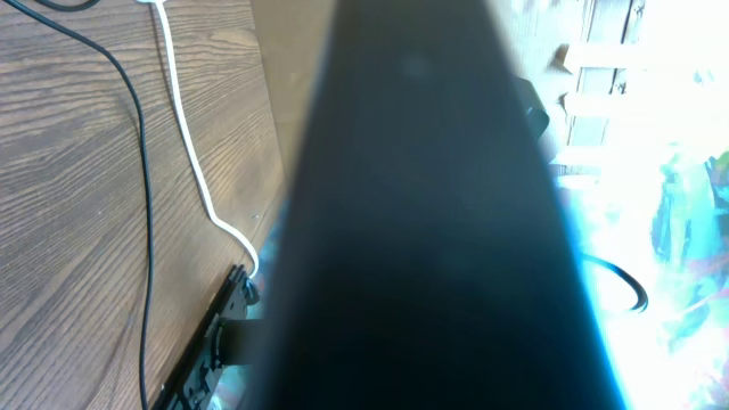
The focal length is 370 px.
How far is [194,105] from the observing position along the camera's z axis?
55.3 cm

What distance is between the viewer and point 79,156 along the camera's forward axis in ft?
1.12

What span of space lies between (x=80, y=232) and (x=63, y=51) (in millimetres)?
164

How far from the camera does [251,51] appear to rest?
80.4 cm

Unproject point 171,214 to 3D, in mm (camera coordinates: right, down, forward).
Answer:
(-251, 12, 478)

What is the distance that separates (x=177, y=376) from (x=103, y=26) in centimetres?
40.6

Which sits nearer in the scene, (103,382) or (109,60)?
(103,382)

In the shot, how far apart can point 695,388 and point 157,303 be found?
1900 mm

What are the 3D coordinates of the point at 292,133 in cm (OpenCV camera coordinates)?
(-19.0, -18.8, 96.7)

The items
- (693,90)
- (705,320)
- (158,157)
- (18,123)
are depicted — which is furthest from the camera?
(705,320)

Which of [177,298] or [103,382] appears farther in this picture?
[177,298]

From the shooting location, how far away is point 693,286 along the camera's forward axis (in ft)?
3.83

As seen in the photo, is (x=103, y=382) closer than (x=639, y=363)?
Yes

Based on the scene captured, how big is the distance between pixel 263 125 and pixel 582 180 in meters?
0.85

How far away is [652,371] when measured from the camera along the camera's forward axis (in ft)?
4.54

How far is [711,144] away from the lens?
3.126 ft

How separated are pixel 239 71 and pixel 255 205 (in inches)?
10.68

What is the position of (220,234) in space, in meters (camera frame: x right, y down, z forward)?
(-0.239, 0.047, 0.612)

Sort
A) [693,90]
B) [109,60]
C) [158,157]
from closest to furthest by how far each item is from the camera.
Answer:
[109,60] < [158,157] < [693,90]

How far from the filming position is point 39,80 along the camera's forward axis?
305mm

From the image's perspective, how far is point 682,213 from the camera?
3.452 ft

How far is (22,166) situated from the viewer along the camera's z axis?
287 mm

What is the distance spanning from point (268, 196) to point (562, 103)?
0.74m
